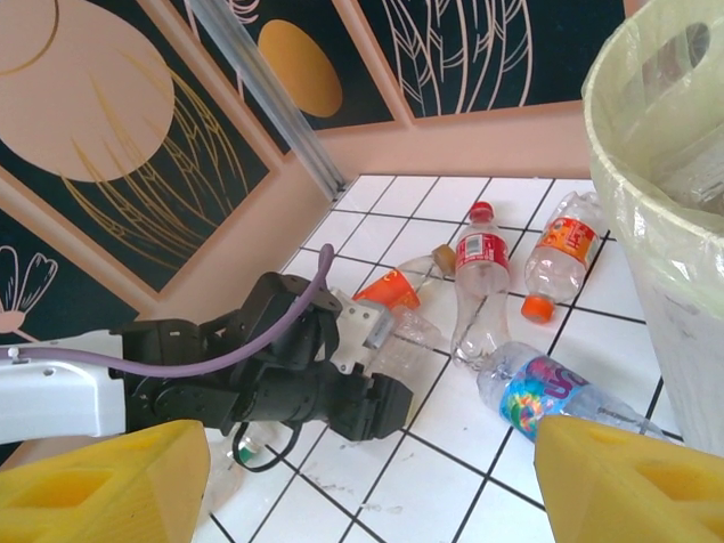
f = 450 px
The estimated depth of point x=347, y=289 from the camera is 27.3 inches.
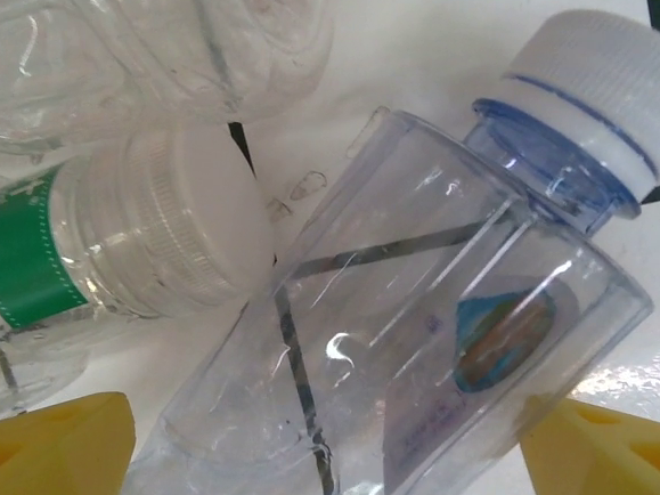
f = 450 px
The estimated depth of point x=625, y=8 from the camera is 3.9 inches.
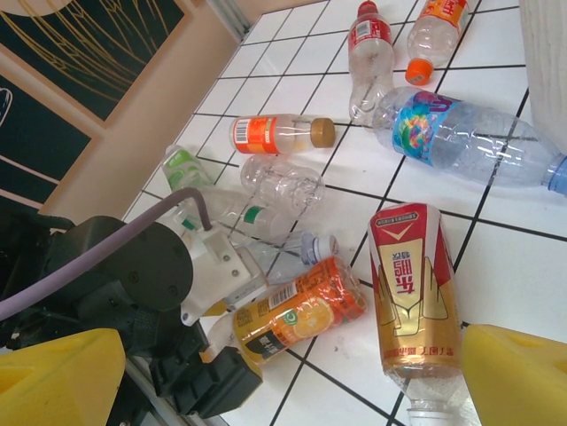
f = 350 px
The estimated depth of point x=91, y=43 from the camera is 26.1 inches.
